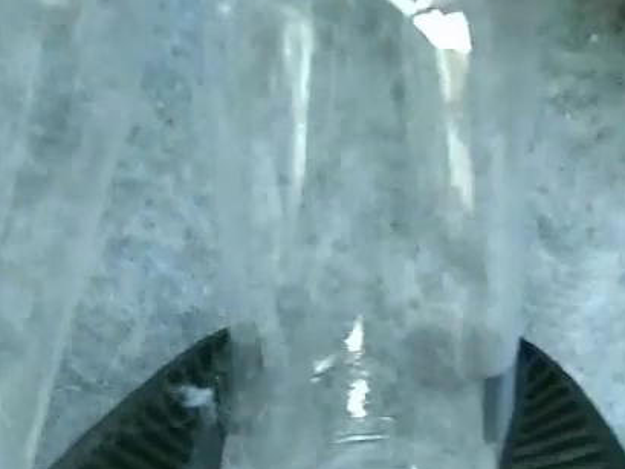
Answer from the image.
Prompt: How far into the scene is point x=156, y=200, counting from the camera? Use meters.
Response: Approx. 0.12 meters

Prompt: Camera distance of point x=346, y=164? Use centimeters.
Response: Approx. 11 centimeters

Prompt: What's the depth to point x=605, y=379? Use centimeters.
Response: Approx. 12 centimeters

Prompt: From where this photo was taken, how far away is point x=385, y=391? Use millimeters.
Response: Approx. 120 millimeters

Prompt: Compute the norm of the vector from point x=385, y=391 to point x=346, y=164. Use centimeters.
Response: Approx. 4 centimeters

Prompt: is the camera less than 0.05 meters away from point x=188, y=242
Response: No

